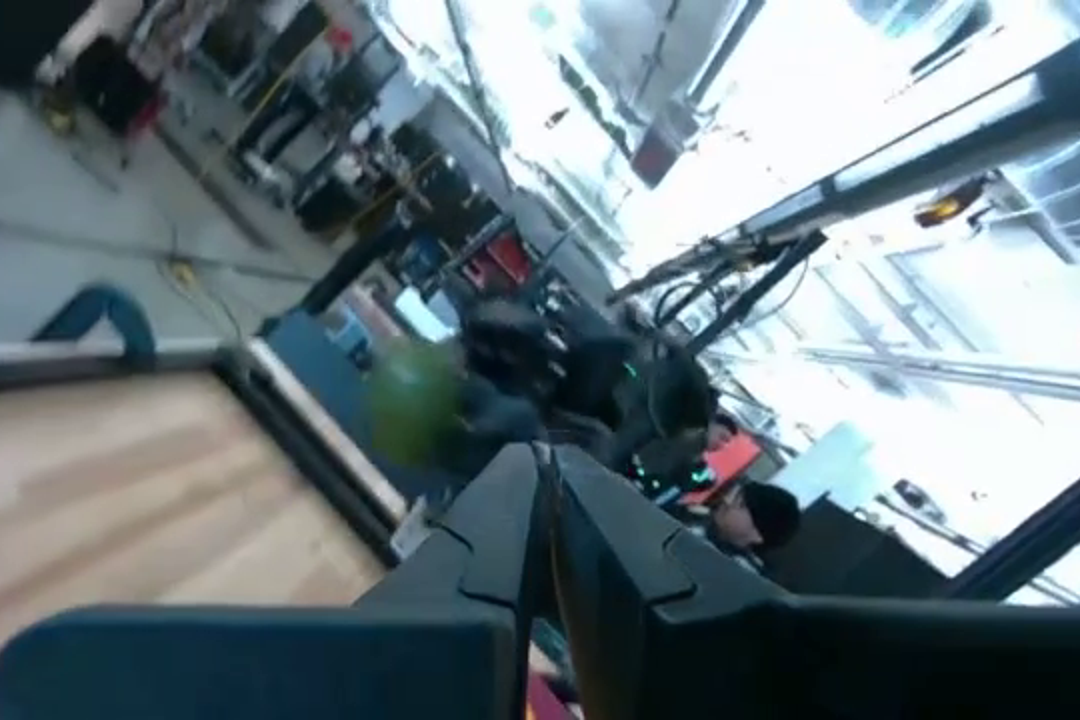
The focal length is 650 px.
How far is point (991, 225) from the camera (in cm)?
320.3
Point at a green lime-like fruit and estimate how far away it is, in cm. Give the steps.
Pixel: (415, 379)
Edge pixels: (413, 343), (413, 463)
Span in pixels = 463 - 343 = 120 px
Real span ≈ 6.6 cm
Distance from the camera = focal length · real span / span in pixels = 650 · 6.6 / 120 = 35.8 cm
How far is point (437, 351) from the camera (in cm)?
36.4
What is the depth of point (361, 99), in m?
5.11
